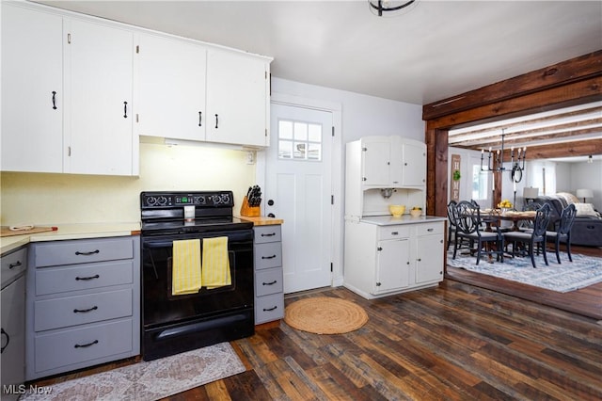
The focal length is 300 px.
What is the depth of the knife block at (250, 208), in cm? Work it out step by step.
Edges: (246, 196), (246, 217)
True span ≈ 20.4 cm
Apparent span = 217 - 196 = 21 px
Depth = focal length × true span / apparent span = 300 × 20.4 / 21 = 291.4 cm
